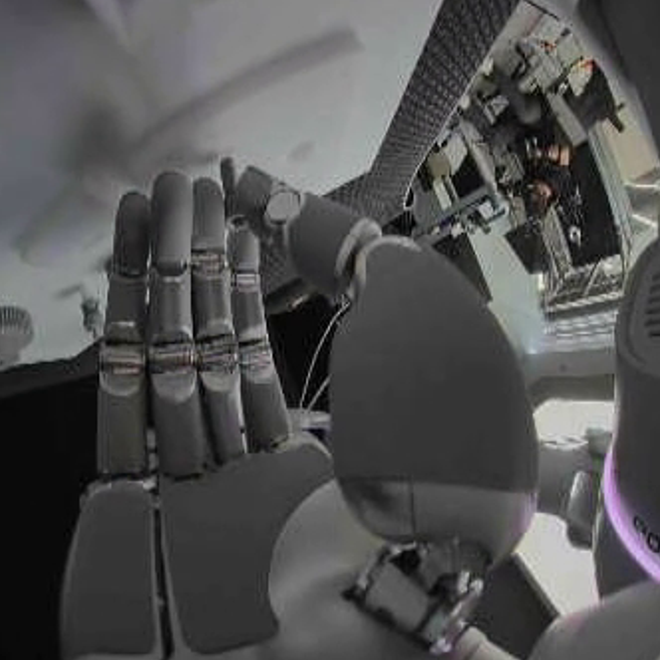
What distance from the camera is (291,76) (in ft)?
0.301

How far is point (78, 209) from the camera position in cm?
8.0

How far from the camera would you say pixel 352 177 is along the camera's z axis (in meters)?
0.247

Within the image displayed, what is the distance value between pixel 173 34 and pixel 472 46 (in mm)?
192

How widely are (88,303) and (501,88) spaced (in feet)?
9.270

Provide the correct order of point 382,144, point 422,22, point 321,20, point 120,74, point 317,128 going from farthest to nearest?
1. point 382,144
2. point 317,128
3. point 422,22
4. point 321,20
5. point 120,74

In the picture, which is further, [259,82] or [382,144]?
[382,144]

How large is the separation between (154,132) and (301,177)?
0.401 feet

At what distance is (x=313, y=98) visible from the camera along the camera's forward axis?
0.112 metres

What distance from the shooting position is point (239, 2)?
52 millimetres

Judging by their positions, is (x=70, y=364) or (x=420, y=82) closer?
(x=420, y=82)

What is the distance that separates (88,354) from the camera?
0.254 m

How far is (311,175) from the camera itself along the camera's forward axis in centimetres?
19.2

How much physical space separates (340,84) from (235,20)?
71 millimetres

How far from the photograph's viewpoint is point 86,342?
214mm

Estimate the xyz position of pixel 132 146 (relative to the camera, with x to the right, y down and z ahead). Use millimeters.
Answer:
(-76, -56, 75)

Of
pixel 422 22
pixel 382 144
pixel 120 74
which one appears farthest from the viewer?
pixel 382 144

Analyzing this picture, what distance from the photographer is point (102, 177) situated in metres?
0.076

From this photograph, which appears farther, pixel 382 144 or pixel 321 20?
pixel 382 144

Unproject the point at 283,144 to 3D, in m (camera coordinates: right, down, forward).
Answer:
(-0.025, -0.084, 0.135)

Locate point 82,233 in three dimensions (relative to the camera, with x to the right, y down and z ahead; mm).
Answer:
(-124, -36, 93)

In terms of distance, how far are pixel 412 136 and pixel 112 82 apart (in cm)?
25.3

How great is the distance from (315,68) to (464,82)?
168 mm
